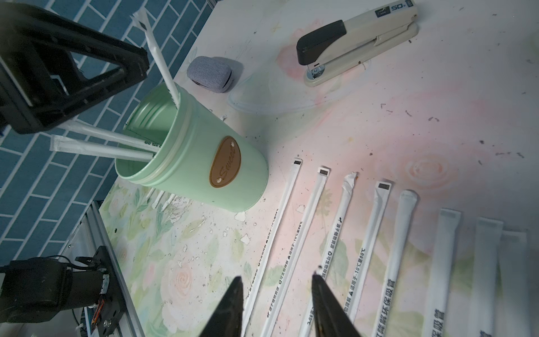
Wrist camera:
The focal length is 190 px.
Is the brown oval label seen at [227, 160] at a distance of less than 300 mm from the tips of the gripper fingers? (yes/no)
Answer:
Yes.
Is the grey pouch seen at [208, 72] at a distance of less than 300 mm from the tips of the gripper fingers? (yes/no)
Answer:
No.
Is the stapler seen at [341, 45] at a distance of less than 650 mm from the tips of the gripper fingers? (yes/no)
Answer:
Yes.
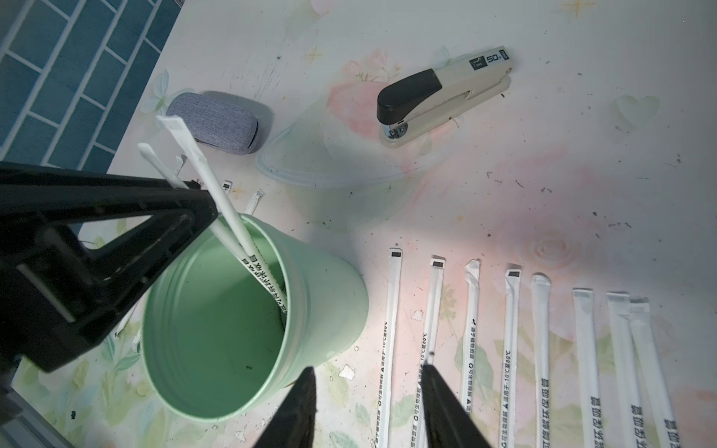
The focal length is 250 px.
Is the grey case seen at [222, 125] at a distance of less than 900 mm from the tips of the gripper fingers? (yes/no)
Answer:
Yes.
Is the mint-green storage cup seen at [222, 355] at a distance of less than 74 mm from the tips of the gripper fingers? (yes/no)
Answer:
No.
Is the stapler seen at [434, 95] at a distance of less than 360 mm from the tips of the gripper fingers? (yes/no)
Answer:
Yes.
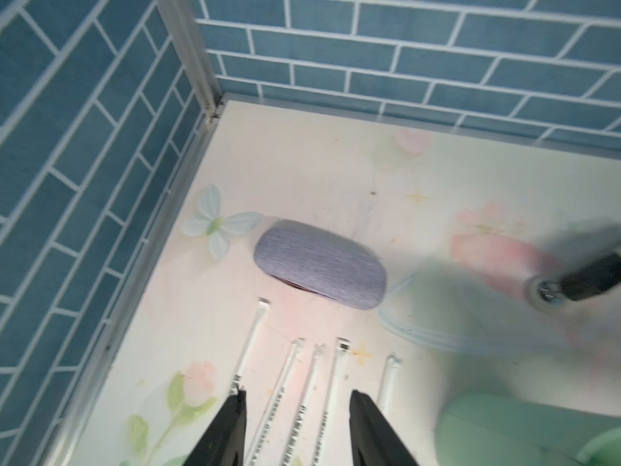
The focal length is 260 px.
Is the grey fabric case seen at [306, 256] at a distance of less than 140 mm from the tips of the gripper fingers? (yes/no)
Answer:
No.
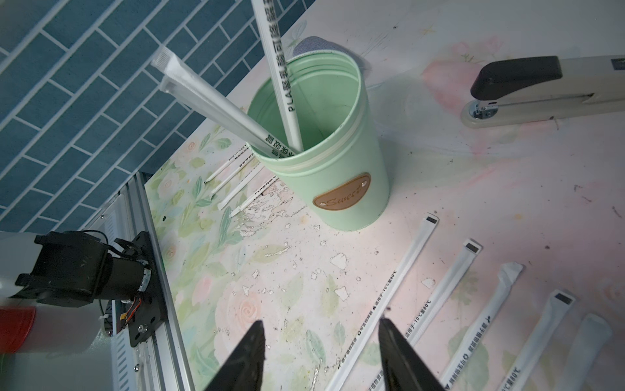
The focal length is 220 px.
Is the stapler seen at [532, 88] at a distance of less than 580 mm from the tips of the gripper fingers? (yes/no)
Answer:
Yes.
